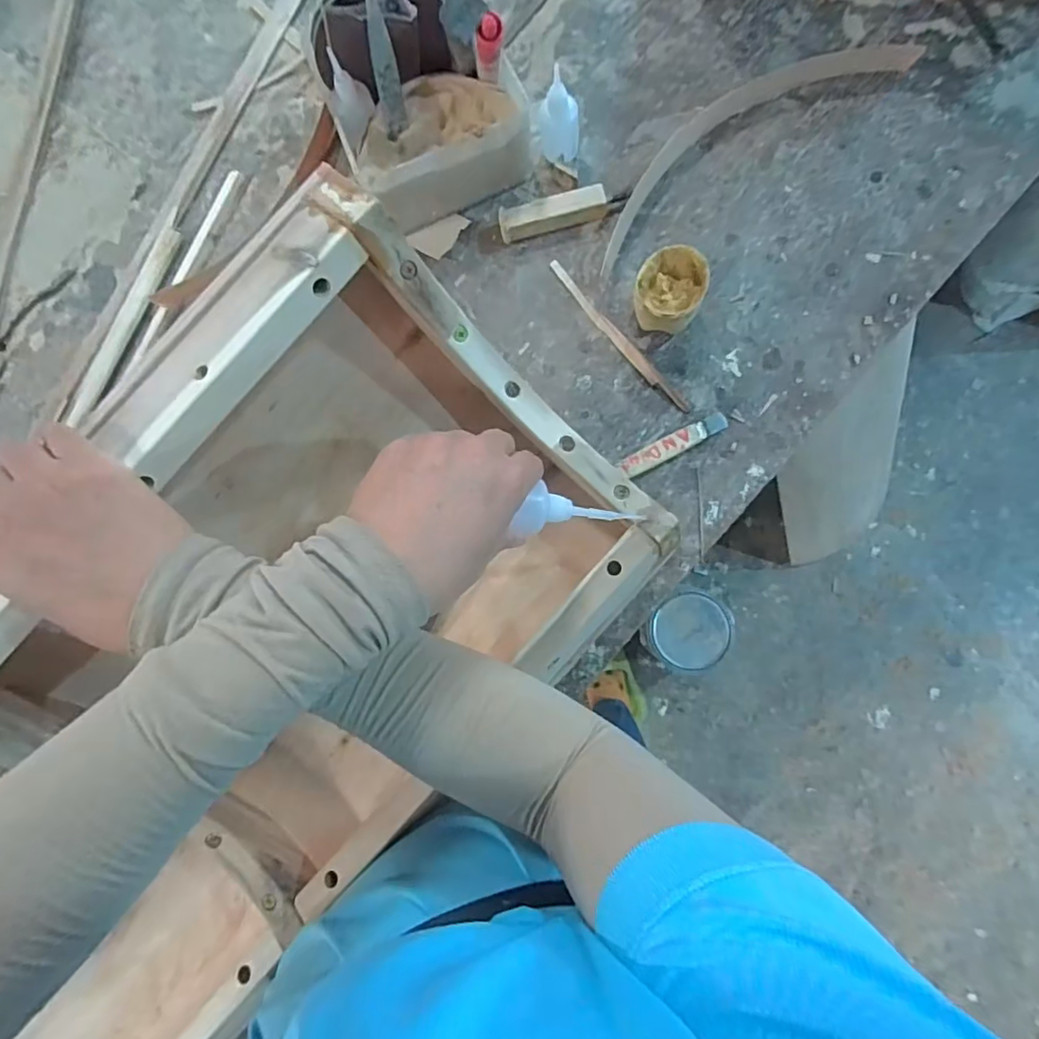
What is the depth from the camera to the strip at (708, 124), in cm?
50.9
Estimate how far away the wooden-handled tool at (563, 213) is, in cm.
51.8
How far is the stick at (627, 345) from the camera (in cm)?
50.7
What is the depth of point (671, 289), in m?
0.46
